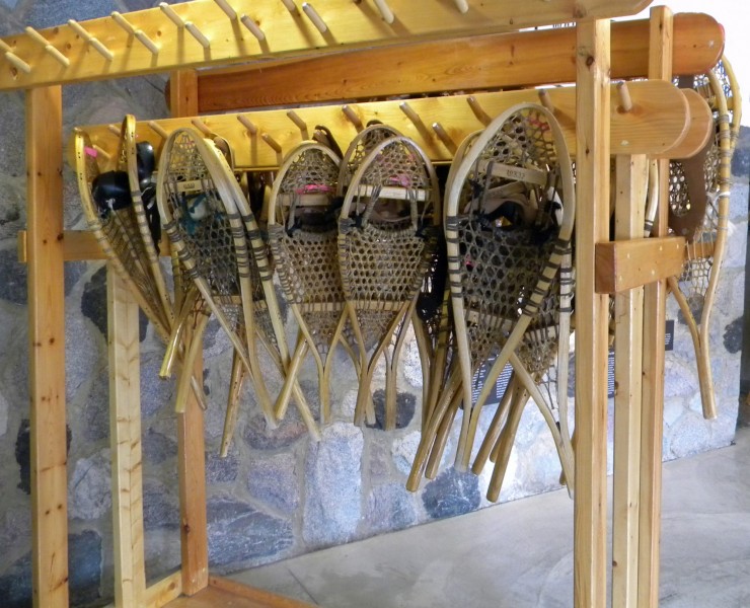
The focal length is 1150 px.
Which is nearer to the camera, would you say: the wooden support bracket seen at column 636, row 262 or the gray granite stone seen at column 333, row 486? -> The nearer one is the wooden support bracket.
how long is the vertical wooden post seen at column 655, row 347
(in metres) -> 1.75 metres or so.
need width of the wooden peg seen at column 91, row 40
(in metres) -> Just about 0.02 metres.
